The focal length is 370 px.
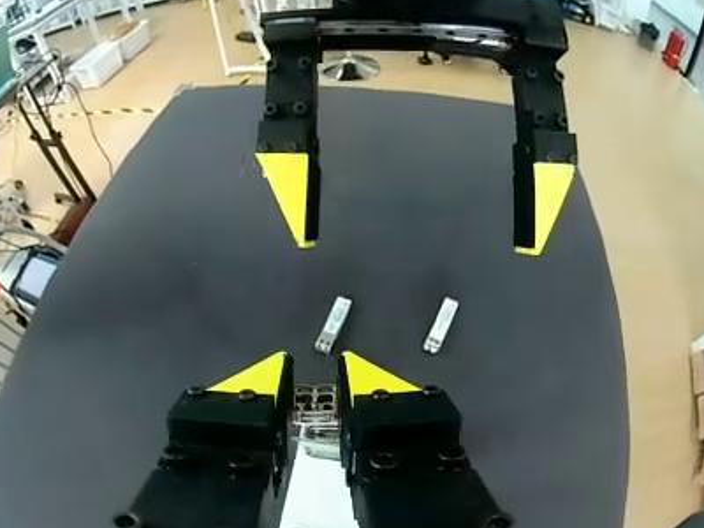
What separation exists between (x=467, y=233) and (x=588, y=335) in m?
0.180

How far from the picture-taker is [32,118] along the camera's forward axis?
1951mm

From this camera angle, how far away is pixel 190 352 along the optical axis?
0.327 m

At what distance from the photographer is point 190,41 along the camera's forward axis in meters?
2.364

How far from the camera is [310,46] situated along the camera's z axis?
134 mm

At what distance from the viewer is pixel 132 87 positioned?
2.030 metres

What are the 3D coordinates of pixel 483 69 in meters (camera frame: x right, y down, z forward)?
(0.866, -1.218, 2.042)

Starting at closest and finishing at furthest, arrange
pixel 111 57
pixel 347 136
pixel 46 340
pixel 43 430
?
pixel 43 430 < pixel 46 340 < pixel 347 136 < pixel 111 57

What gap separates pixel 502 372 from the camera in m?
0.316

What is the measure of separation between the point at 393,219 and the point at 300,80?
289mm

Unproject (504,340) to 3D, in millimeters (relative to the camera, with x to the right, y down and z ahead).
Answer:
(146, 76, 333)

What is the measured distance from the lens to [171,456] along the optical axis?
0.257 feet

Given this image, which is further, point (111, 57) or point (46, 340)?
point (111, 57)

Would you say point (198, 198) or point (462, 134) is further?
point (462, 134)

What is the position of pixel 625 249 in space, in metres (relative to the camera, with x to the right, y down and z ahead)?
(1.176, -0.025, 1.279)

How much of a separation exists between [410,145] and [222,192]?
256 mm

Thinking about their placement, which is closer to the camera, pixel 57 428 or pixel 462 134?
pixel 57 428

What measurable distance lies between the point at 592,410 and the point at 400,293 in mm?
234

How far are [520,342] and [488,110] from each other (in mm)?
380

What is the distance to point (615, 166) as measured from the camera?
5.091 feet

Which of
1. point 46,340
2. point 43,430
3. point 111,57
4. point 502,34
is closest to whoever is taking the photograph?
point 502,34

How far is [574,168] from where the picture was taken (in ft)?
0.406

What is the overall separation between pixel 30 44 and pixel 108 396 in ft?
13.561
